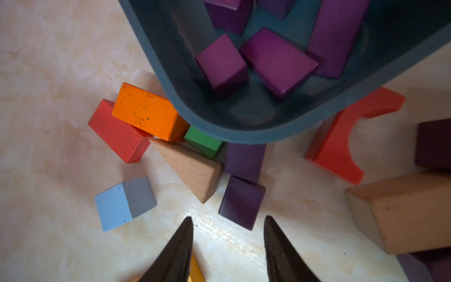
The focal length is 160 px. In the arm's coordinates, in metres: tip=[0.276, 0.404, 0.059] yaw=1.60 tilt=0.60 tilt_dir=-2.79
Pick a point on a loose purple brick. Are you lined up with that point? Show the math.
Loose purple brick: pixel (241, 202)
Going straight down, the gripper lands at: (235, 210)
Gap right in the image ≈ 0.005 m
Gap up in the image ≈ 0.006 m
Image right, in the arm's axes = (cos(yaw), sin(yaw)) = (cos(1.60), sin(1.60)) = (-0.029, 1.000)
Image up, in the arm's axes = (-sin(yaw), cos(yaw)) = (-1.000, -0.029)
Move = gap right * image right + gap up * image up = 0.005 * (-0.029, 1.000) + 0.006 * (-1.000, -0.029) = (-0.006, 0.005) m
Target = tip + move = (0.276, 0.404) + (-0.006, 0.005) = (0.270, 0.409) m
Length of the move = sqrt((-0.006)^2 + 0.005^2) = 0.008 m
Lined up (within 0.02 m)? 0.008 < 0.02, so yes
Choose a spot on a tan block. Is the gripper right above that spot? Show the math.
Tan block: pixel (402, 209)
Going straight down, the gripper lands at: (235, 210)
Gap right in the image ≈ 0.098 m
Gap up in the image ≈ 0.012 m
Image right, in the arm's axes = (cos(yaw), sin(yaw)) = (cos(1.60), sin(1.60)) = (-0.029, 1.000)
Image up, in the arm's axes = (-sin(yaw), cos(yaw)) = (-1.000, -0.029)
Move = gap right * image right + gap up * image up = 0.098 * (-0.029, 1.000) + 0.012 * (-1.000, -0.029) = (-0.015, 0.098) m
Target = tip + move = (0.276, 0.404) + (-0.015, 0.098) = (0.261, 0.502) m
Length of the move = sqrt((-0.015)^2 + 0.098^2) = 0.099 m
Lined up (within 0.02 m)? 0.099 >= 0.02, so no
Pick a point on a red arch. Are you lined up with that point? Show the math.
Red arch: pixel (342, 137)
Going straight down, the gripper lands at: (235, 210)
Gap right in the image ≈ 0.070 m
Gap up in the image ≈ 0.051 m
Image right, in the arm's axes = (cos(yaw), sin(yaw)) = (cos(1.60), sin(1.60)) = (-0.029, 1.000)
Image up, in the arm's axes = (-sin(yaw), cos(yaw)) = (-1.000, -0.029)
Move = gap right * image right + gap up * image up = 0.070 * (-0.029, 1.000) + 0.051 * (-1.000, -0.029) = (-0.053, 0.069) m
Target = tip + move = (0.276, 0.404) + (-0.053, 0.069) = (0.223, 0.473) m
Length of the move = sqrt((-0.053)^2 + 0.069^2) = 0.087 m
Lined up (within 0.02 m)? 0.087 >= 0.02, so no
